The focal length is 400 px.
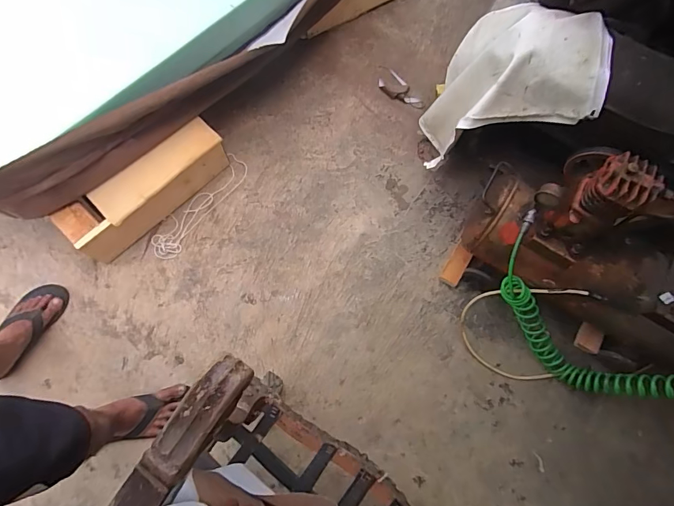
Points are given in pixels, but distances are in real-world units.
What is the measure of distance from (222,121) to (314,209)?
0.417m

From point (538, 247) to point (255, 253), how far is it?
2.525 ft

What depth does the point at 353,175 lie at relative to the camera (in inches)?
50.30

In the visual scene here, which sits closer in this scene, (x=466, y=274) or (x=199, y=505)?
(x=199, y=505)

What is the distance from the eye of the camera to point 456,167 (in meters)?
1.290

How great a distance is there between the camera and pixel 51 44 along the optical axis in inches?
39.88

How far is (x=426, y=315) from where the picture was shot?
3.803 feet

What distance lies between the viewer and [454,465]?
3.462 feet

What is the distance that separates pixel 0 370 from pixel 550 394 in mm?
1399

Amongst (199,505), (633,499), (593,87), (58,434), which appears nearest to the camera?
(58,434)

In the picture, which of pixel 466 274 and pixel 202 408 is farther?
pixel 466 274

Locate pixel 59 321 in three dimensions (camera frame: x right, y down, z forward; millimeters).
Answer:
(-757, 187, 1126)

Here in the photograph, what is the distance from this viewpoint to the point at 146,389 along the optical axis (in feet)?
3.544

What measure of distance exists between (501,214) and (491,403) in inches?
20.98

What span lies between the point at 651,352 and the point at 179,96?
1.349 metres

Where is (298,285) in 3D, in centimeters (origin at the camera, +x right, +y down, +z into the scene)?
(-11.1, 9.6, 118.6)

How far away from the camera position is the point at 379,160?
50.93 inches

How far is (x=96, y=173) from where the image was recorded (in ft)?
3.382

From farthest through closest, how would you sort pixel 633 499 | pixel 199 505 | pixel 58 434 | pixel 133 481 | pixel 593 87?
pixel 633 499
pixel 593 87
pixel 199 505
pixel 58 434
pixel 133 481

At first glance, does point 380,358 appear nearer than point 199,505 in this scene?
No

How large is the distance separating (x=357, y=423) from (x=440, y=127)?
87.2cm

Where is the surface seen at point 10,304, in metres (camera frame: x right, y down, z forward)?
(-0.892, 0.140, 1.129)

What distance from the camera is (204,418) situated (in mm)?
502
